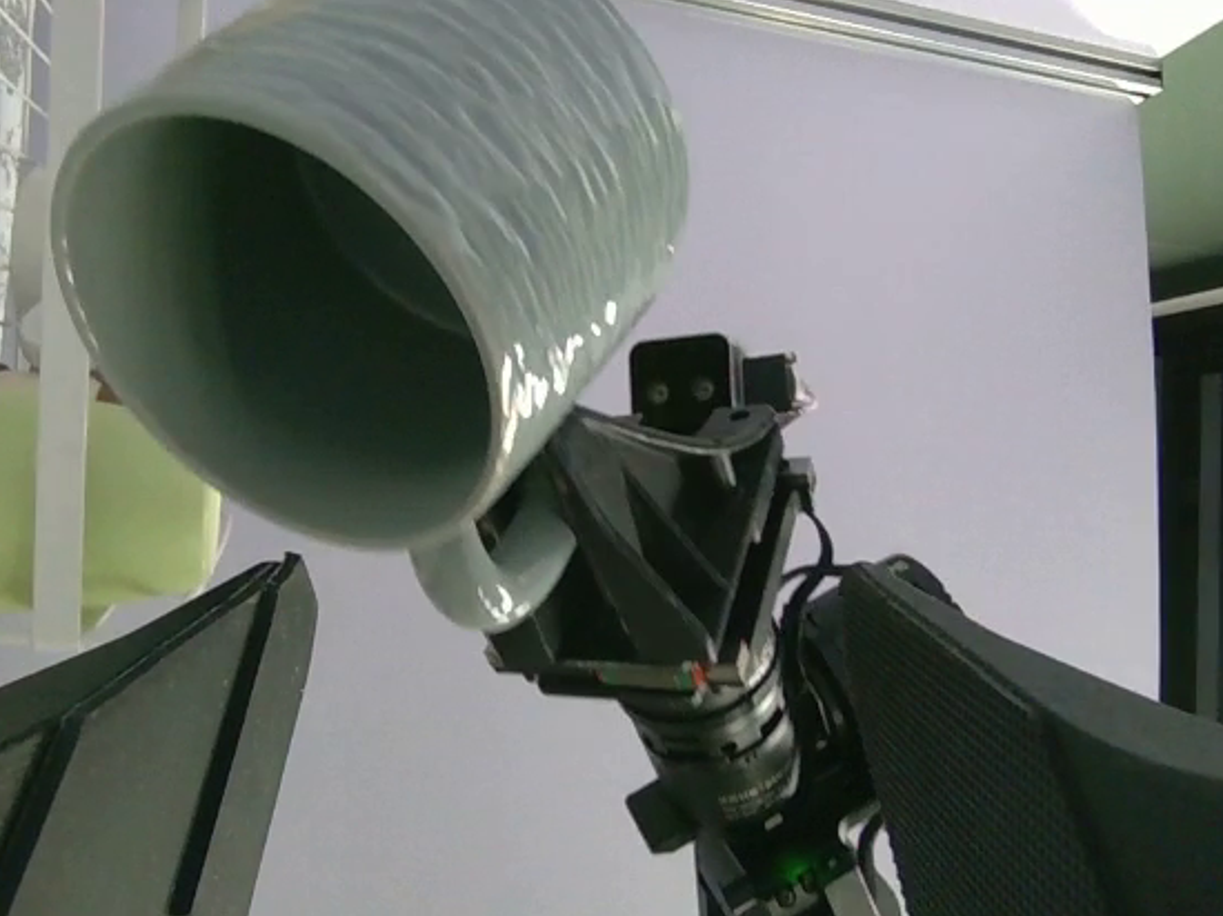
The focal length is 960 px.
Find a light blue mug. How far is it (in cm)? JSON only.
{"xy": [310, 301], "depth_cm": 20.9}
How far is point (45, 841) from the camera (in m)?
0.07
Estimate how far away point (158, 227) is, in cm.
17.1
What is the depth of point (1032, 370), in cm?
86.4
